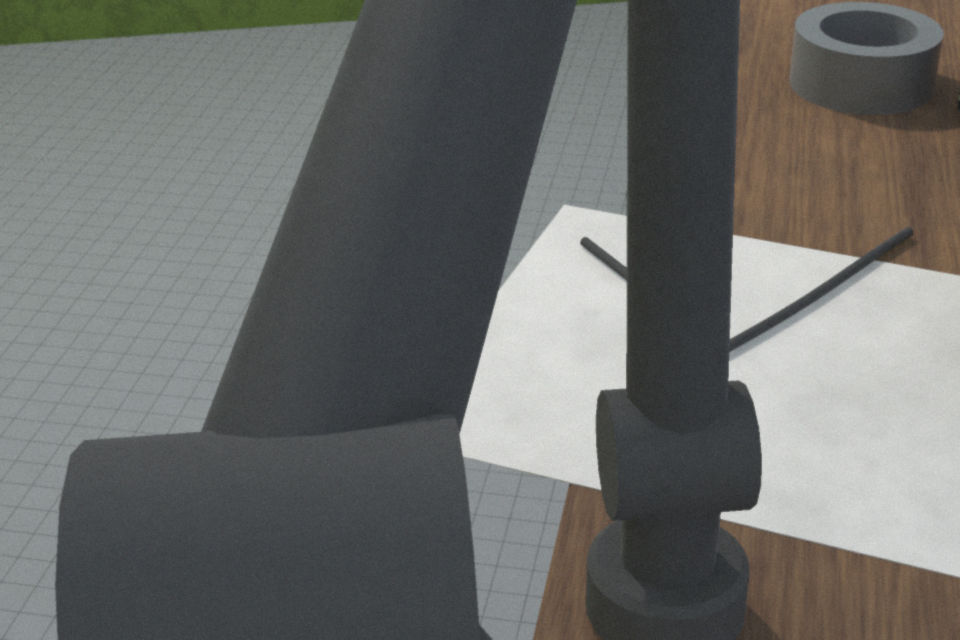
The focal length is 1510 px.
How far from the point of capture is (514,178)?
28.8 centimetres

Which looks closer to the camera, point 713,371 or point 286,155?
point 713,371

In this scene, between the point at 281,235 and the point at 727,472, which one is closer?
the point at 281,235

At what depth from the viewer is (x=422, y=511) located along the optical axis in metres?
0.228

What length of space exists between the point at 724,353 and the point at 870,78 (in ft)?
1.940

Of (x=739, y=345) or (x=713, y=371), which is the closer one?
(x=713, y=371)

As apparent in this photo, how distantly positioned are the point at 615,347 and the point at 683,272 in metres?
0.296

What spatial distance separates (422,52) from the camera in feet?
0.945

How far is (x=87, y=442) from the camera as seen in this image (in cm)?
24.7

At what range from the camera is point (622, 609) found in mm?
670

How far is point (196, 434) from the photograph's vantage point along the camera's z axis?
0.249 metres

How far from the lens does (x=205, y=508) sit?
0.227 m

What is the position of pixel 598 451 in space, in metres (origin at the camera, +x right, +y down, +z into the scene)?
(0.053, 0.059, 0.678)

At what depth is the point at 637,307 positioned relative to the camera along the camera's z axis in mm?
621

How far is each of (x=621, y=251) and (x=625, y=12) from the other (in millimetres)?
2697

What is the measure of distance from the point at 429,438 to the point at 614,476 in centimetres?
40.7

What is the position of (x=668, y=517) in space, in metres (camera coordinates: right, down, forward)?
(0.081, 0.085, 0.652)

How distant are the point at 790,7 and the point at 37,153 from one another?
78.99 inches

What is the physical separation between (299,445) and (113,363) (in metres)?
2.198

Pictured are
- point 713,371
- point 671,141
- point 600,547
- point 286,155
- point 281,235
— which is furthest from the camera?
point 286,155

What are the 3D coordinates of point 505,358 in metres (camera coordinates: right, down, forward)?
(0.015, 0.023, 0.890)

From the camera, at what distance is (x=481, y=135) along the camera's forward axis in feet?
0.925

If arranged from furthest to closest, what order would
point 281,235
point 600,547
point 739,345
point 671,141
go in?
point 739,345 → point 600,547 → point 671,141 → point 281,235
